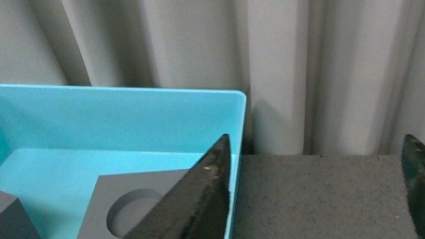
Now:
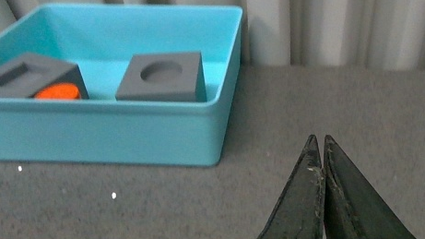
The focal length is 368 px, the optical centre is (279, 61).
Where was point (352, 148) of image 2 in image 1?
out of view
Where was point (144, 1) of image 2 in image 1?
[117, 79]
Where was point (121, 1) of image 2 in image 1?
[87, 77]
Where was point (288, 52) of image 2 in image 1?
[301, 138]
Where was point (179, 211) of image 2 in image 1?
out of view
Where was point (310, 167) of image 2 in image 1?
on the gripper
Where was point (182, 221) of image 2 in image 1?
out of view
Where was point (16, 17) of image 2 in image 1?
out of view
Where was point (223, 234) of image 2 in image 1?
out of view
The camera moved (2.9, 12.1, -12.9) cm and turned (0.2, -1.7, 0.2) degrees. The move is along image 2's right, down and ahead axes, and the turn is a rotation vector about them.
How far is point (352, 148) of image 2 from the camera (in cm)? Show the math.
Same point in image 1: out of view, so can't triangulate
Depth ≈ 45.7 cm
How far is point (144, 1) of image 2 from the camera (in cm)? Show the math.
Same point in image 1: (117, 79)
Lens distortion: small
With the camera's turn undone = (117, 79) rotated by (-0.2, 1.7, -0.2) degrees = (130, 81)
Parallax in y = 81 - 1 = 80 px
Pixels from centre = 81 - 61 = 20 px
Depth = (focal length × move down - pixels from centre × move ahead) / parallax = (368 × 12.1 - 20 × (-12.9)) / 80 = (4452.8 - (-258)) / 80 = 4710.8 / 80 = 58.9 cm
